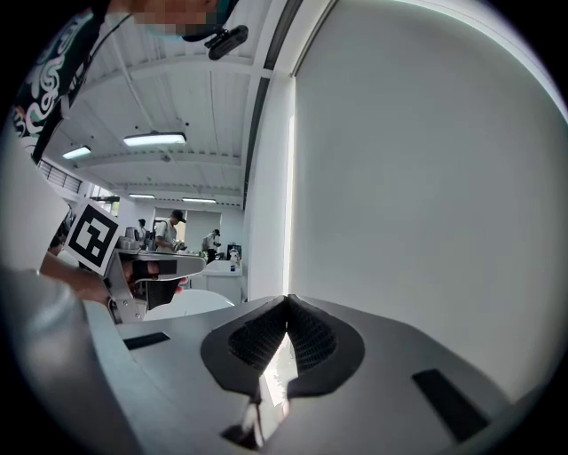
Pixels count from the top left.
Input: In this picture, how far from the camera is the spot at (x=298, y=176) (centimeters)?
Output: 61.5 centimeters from the camera.
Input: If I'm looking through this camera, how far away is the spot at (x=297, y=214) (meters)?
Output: 0.606 meters from the camera.
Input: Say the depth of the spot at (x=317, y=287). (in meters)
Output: The camera is 0.424 meters from the spot at (x=317, y=287).
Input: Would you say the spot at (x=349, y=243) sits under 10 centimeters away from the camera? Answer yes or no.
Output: no
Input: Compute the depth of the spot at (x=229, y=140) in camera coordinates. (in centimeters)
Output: Somewhere near 206.6 centimeters.
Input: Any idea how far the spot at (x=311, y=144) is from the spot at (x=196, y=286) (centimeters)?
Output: I get 192.3 centimeters.
